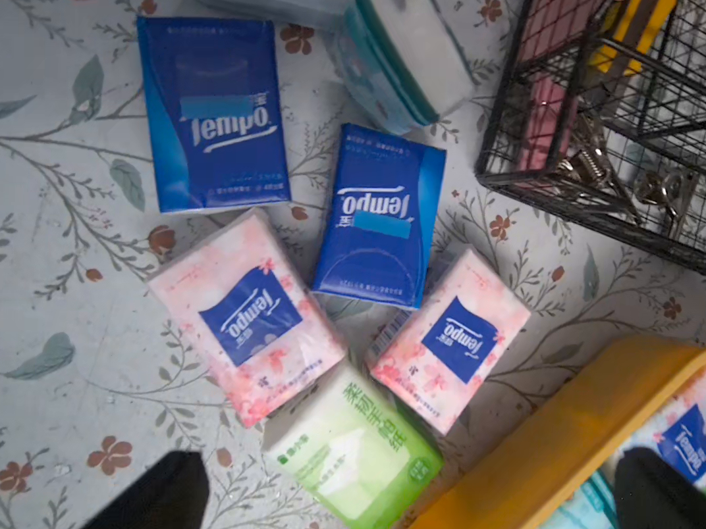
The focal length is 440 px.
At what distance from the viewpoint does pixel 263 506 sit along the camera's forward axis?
23.7 centimetres

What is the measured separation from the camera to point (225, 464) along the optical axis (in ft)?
0.757

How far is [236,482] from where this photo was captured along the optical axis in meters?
0.233

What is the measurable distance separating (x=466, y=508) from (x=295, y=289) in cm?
13.2

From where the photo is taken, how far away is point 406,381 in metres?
0.213

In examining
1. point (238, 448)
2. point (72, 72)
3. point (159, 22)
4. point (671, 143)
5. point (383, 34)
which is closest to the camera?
point (383, 34)

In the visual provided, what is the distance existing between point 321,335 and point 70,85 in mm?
148

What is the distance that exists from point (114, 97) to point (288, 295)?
112 mm

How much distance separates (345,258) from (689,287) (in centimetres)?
24.1

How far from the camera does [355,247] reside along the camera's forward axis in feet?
0.657

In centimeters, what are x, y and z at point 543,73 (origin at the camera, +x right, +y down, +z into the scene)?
(9.6, -9.0, 20.6)

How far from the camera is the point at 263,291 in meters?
0.195

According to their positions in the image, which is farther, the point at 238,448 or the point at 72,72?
the point at 238,448

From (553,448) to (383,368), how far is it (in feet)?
0.298

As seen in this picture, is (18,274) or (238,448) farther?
(238,448)

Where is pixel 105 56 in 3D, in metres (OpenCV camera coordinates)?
(-0.107, -0.086, 0.199)

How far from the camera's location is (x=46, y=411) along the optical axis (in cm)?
21.4

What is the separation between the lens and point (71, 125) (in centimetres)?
20.0

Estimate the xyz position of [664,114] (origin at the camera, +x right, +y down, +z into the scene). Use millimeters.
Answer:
(196, -88, 251)

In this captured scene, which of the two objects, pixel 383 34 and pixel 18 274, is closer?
pixel 383 34

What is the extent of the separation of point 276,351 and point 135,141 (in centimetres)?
10.8

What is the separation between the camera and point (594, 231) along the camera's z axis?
0.256 metres

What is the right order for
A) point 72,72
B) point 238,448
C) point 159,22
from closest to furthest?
point 159,22 < point 72,72 < point 238,448
